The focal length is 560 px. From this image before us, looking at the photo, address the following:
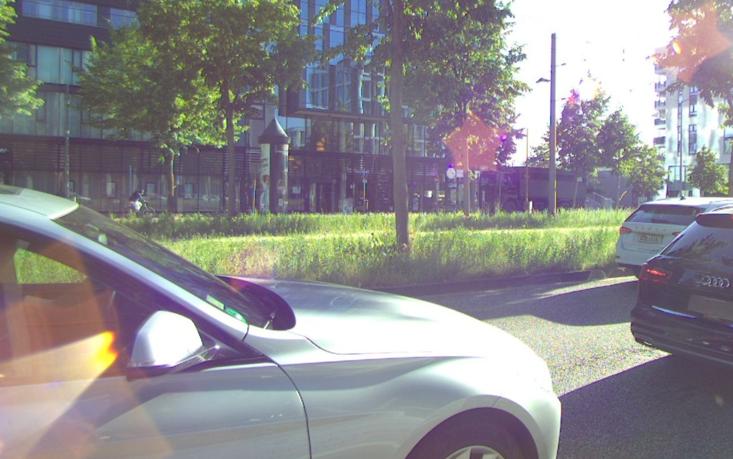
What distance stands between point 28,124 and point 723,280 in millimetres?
42880

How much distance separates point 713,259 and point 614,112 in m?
26.0

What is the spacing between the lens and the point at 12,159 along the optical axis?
124 ft

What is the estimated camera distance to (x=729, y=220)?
173 inches

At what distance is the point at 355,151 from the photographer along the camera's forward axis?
4931 centimetres

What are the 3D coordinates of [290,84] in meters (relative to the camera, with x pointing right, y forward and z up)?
(-2.78, 20.57, 5.12)

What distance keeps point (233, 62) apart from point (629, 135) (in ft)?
65.9

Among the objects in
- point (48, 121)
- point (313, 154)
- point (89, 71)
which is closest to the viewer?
point (89, 71)

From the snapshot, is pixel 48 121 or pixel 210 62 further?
pixel 48 121

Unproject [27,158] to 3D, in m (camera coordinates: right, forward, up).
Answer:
(-22.45, 38.17, 4.59)

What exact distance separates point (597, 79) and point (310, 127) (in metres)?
28.1

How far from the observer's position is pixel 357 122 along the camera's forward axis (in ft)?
180

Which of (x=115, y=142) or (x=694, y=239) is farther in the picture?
(x=115, y=142)

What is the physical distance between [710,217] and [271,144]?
26.1m

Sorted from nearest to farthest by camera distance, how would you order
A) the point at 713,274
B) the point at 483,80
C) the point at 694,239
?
the point at 713,274 < the point at 694,239 < the point at 483,80

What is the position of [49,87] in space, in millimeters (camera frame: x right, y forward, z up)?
(-21386, 38498, 9232)

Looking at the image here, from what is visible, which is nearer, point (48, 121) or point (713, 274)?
point (713, 274)

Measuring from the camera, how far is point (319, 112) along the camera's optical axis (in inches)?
1920

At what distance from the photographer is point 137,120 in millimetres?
25683

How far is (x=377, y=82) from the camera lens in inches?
357

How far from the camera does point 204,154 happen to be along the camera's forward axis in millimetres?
43968

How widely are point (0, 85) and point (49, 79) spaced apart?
35.4 ft

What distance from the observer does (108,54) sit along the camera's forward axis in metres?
27.0
